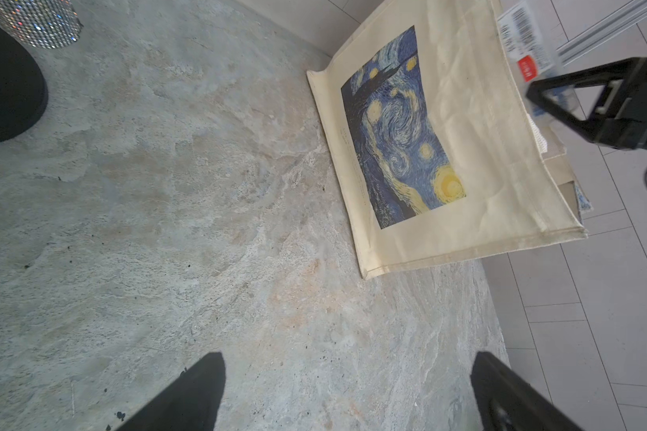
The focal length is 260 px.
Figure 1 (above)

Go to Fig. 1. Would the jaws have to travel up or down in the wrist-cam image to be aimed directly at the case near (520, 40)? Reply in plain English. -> For the jaws to point directly at the case near (520, 40), the camera frame direction is up.
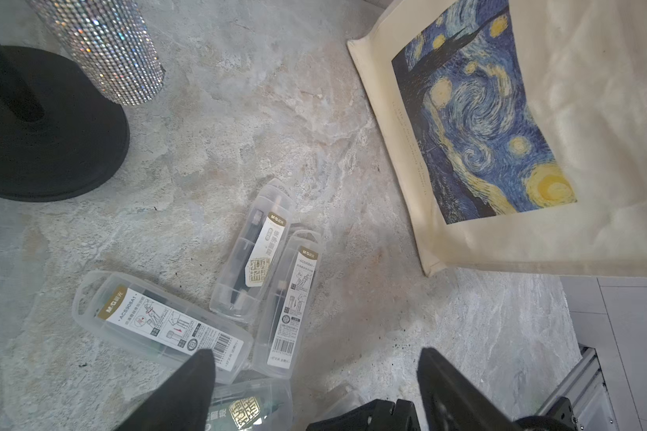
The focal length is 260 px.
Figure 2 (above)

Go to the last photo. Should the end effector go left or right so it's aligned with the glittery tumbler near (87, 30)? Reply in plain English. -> Aligning the TCP with the glittery tumbler near (87, 30) requires a shift to the left.
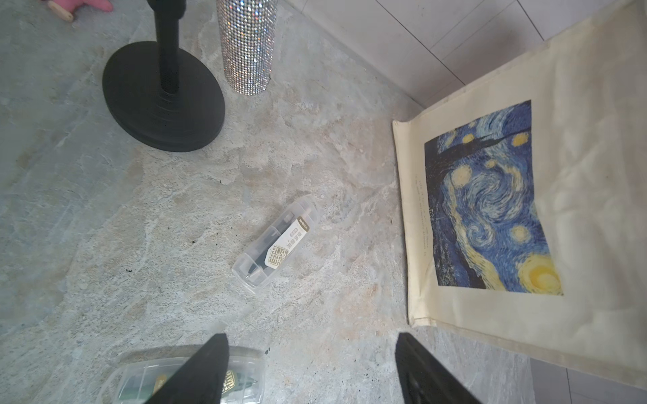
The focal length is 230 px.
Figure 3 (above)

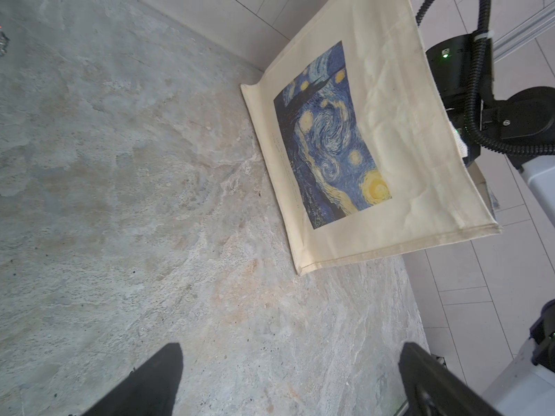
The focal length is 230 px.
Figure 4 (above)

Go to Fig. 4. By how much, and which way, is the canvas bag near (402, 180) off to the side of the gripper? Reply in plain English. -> The horizontal offset in the image from the tool tip to the canvas bag near (402, 180) is 127 millimetres right.
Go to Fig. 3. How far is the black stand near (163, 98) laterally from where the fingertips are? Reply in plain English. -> I need to move sideways to line up with the black stand near (163, 98), and the move is 157 millimetres left.
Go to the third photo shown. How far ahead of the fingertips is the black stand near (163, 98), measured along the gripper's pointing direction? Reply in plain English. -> The black stand near (163, 98) lies ahead of the gripper tips, along the gripper axis, by 198 millimetres.
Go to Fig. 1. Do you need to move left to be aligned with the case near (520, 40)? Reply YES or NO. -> NO
